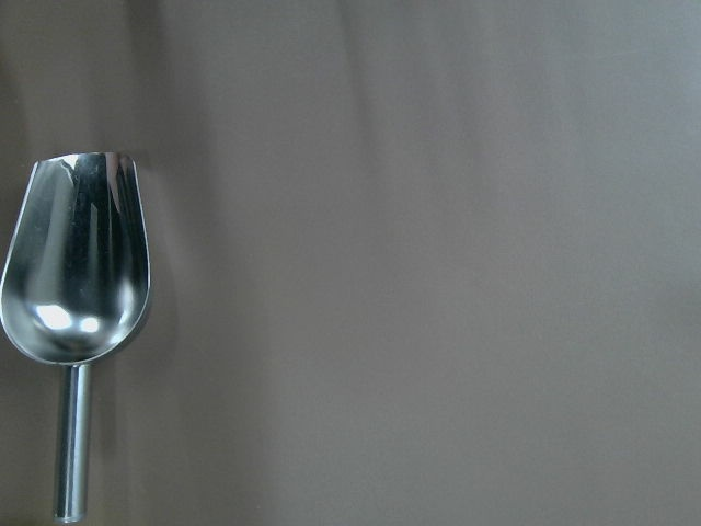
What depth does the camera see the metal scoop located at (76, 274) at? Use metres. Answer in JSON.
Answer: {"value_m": 0.338}
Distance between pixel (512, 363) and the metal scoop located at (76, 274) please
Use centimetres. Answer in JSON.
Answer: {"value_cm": 30.6}
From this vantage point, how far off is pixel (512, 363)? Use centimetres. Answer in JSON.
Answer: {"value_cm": 36.2}
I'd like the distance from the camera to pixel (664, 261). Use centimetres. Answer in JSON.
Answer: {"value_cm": 36.2}
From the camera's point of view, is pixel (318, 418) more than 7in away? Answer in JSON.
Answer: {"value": true}
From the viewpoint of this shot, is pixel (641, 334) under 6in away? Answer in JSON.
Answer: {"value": false}
